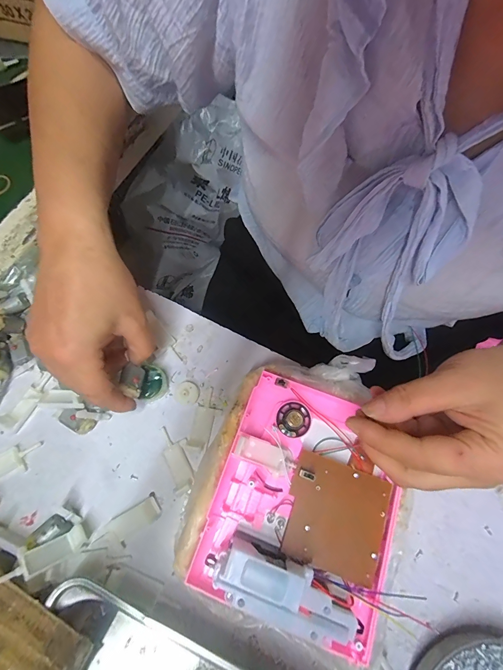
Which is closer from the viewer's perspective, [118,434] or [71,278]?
[71,278]

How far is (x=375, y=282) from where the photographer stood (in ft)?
0.843

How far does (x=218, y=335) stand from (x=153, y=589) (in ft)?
0.718

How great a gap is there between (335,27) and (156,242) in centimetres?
68.3

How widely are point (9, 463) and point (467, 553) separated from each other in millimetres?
401

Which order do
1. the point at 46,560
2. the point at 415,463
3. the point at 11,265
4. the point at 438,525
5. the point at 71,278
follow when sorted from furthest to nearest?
the point at 11,265
the point at 438,525
the point at 46,560
the point at 71,278
the point at 415,463

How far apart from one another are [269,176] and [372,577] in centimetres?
30.0

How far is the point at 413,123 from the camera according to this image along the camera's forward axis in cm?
16.7

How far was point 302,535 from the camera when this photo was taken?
234 mm

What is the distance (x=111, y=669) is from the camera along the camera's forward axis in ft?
0.766

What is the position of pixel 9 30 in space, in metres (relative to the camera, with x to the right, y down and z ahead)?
(-0.346, -0.436, 0.454)

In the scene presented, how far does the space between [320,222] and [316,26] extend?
10.5cm

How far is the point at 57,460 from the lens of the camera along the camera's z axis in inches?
11.17

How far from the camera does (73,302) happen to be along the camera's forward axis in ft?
0.682

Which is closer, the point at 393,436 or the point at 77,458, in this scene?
the point at 393,436

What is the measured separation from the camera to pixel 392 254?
233 mm

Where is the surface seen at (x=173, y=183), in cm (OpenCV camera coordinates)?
(-18.7, -36.4, 76.0)

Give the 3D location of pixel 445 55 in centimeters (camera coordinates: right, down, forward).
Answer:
(8.8, -12.7, 14.4)

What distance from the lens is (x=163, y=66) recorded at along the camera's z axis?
25.1 cm

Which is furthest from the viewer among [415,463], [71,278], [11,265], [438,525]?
[11,265]

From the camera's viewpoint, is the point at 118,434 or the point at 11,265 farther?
the point at 11,265

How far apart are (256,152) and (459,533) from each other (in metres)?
0.358

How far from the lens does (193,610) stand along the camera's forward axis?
24.8 cm
